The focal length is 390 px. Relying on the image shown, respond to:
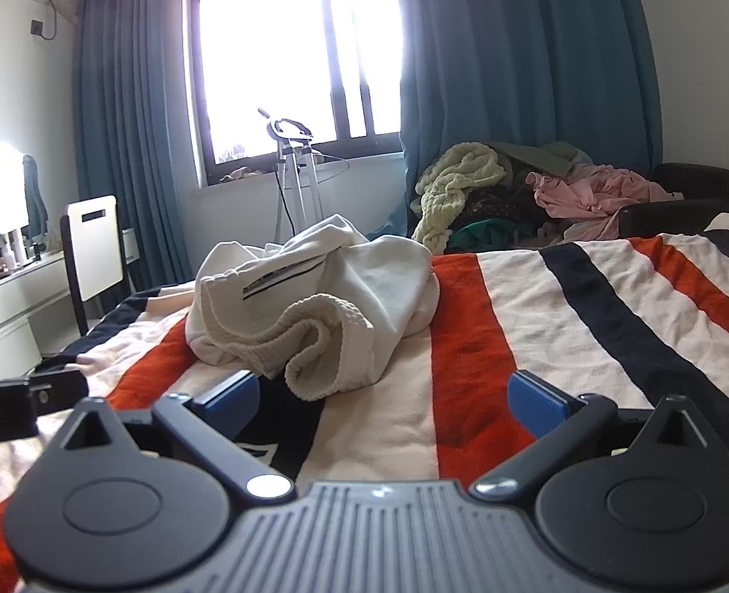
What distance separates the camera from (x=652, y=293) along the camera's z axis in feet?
1.505

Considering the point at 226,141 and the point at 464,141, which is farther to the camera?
the point at 226,141

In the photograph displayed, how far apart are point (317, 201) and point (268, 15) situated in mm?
1063

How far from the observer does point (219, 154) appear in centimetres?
182.8

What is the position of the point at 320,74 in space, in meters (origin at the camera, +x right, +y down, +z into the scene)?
(-0.226, -1.077, 1.680)

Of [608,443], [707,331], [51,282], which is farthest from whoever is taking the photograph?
[51,282]

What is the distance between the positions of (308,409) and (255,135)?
1.774 m

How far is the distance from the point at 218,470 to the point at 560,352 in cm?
39.8

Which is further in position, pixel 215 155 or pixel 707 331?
pixel 215 155

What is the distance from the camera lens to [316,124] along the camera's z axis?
1.757m

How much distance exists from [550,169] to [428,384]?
4.222ft

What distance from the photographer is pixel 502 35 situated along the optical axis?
1.341 m

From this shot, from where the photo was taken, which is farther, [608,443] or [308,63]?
[308,63]

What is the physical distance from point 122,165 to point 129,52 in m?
0.649

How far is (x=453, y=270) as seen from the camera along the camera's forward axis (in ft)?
2.078

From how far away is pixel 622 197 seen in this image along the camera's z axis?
1142 millimetres

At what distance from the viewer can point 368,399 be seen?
1.169 feet

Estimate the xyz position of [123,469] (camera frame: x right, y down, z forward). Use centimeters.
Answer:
(-4.3, 3.1, 5.5)

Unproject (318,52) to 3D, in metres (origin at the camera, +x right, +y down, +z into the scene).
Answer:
(-0.238, -1.193, 1.645)

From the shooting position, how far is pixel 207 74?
1.698m

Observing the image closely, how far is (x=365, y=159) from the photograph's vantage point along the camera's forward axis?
1.709 metres

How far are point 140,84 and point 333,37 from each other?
1.031 meters

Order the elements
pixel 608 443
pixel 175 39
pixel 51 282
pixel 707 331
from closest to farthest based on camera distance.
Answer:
pixel 608 443 < pixel 707 331 < pixel 51 282 < pixel 175 39
